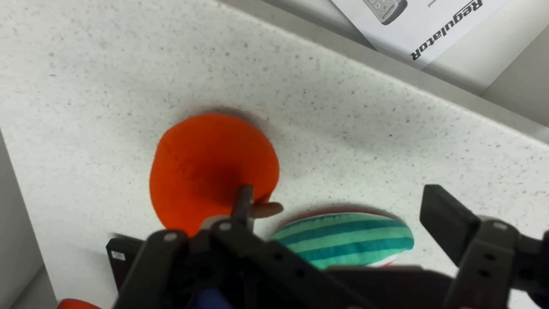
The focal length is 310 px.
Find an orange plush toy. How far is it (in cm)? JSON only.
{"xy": [209, 168], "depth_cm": 17.6}
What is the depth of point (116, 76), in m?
0.208
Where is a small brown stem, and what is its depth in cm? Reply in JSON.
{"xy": [269, 209], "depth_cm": 18.4}
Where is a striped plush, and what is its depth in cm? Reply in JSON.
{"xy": [343, 238], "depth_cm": 22.7}
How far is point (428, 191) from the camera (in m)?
0.152
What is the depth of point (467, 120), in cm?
18.5
